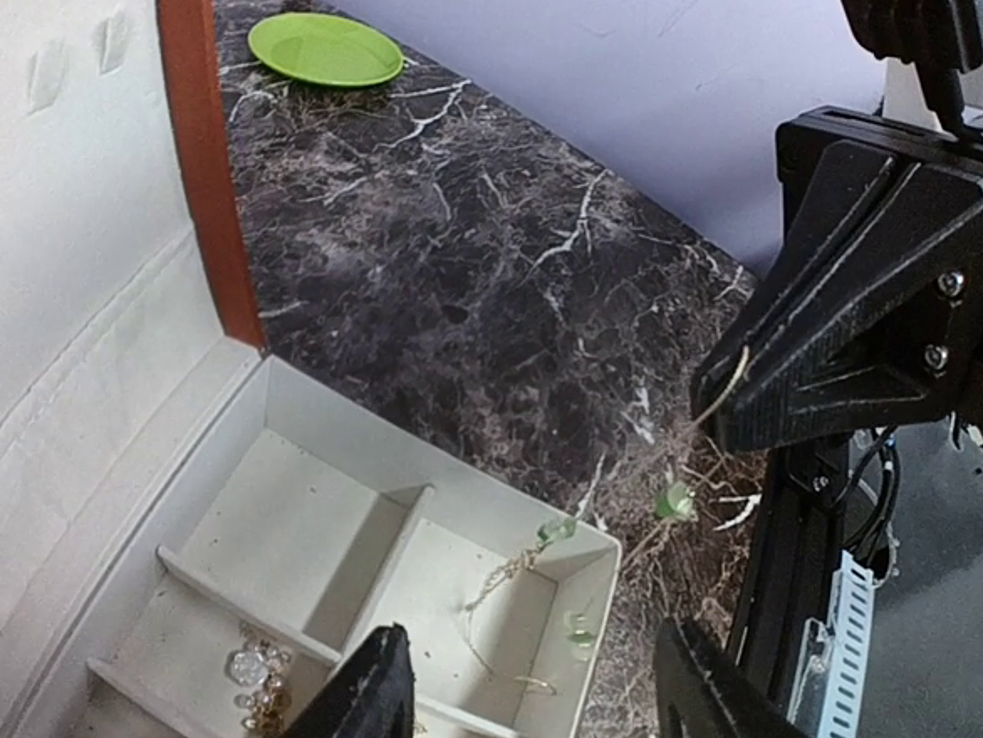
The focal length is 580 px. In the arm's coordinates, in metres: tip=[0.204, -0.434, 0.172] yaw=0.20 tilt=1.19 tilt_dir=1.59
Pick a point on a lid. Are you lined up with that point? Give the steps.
Lid: pixel (109, 321)
Where the gripper would land if it went straight down: (377, 710)
Offset right in the image ≈ -0.119 m
Offset up in the image ≈ 0.082 m
Image right, in the arm's axes = (cos(yaw), sin(yaw)) = (cos(0.20), sin(0.20)) = (0.980, 0.199)
Image up, in the arm's axes = (-sin(yaw), cos(yaw)) = (-0.199, 0.980)
Move = offset right · image right + offset up · image up = -0.119 · (0.980, 0.199) + 0.082 · (-0.199, 0.980) = (-0.133, 0.057) m
Goal = tip + move = (0.204, -0.434) + (-0.133, 0.057) = (0.071, -0.377) m
Distance to move = √((-0.133)² + 0.057²) = 0.145 m
Lined up (within 0.02 m)? 0.145 ≥ 0.02, so no
